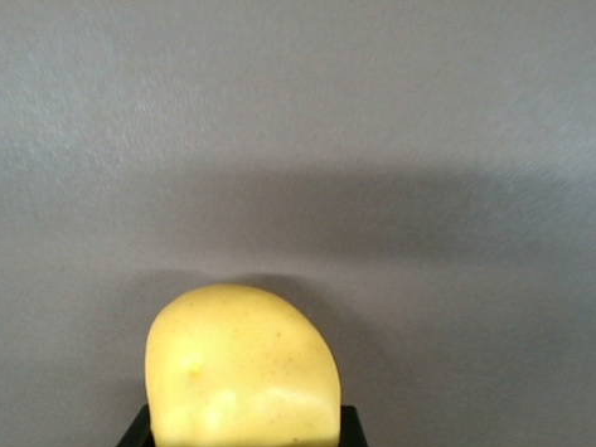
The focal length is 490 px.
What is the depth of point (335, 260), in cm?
16.4
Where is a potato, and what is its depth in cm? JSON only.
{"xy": [241, 372], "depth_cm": 12.8}
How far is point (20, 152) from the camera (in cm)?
15.6
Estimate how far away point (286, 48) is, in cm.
15.0
